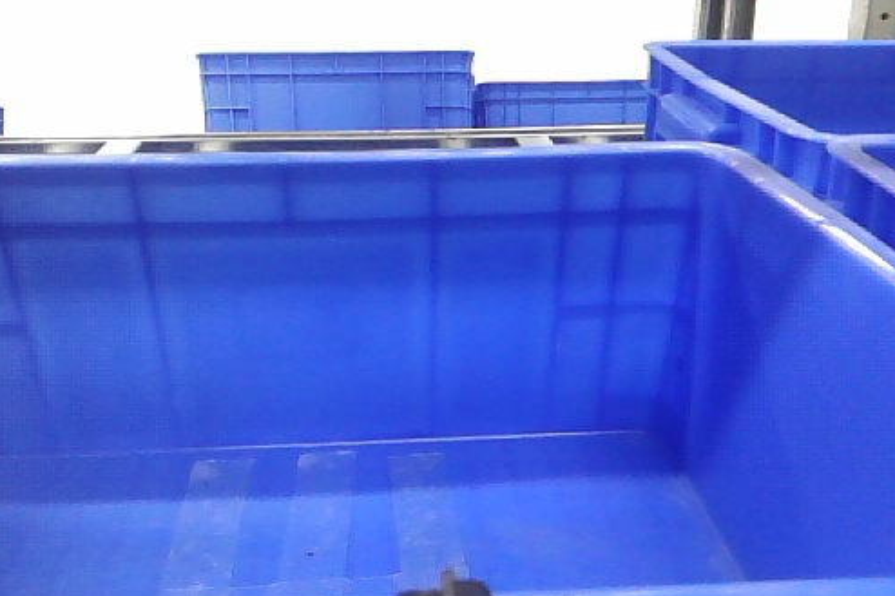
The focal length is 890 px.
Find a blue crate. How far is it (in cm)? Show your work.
Pixel: (388, 87)
Endpoints: (204, 92), (472, 89)
Size in pixels = √((472 - 204)² + (92 - 89)²) = 268 px
True size ≈ 43.7 cm
Distance = focal length × true size / size in pixels = 890 × 43.7 / 268 = 145.1 cm
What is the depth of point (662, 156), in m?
0.431
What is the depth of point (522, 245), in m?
0.445
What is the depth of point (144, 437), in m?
0.482
